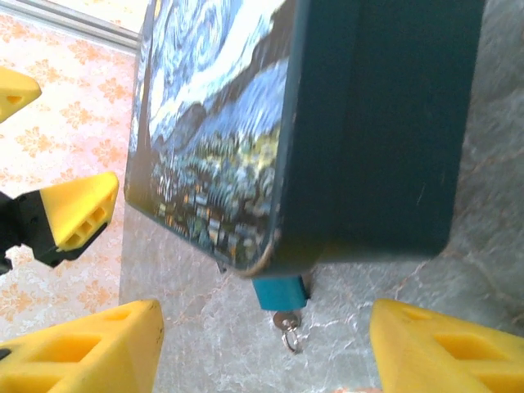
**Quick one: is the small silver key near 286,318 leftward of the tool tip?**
No

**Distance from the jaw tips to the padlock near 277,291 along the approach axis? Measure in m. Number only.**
0.051

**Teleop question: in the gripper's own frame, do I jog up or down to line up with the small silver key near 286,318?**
down

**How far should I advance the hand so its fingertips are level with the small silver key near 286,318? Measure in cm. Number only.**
5.9

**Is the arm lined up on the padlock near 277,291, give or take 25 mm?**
No

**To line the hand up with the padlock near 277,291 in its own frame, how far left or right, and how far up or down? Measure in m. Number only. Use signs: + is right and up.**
0.005, -0.039

